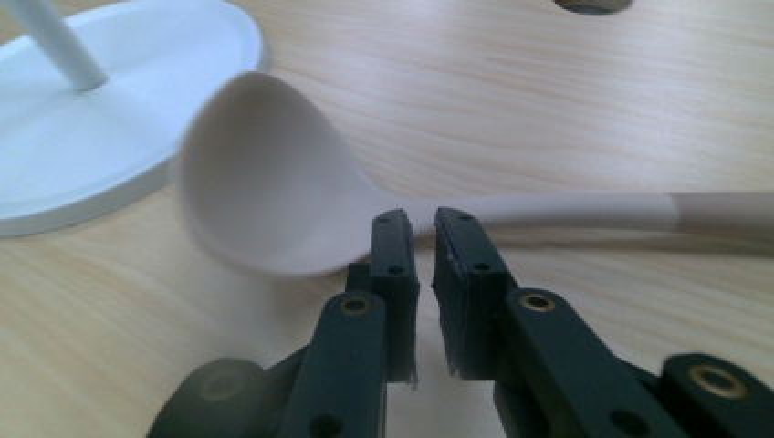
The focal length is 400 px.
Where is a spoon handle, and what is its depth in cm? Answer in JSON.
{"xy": [734, 212], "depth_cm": 13.9}
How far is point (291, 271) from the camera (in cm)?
13.4
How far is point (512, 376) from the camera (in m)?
0.07
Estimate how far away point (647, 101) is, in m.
0.19
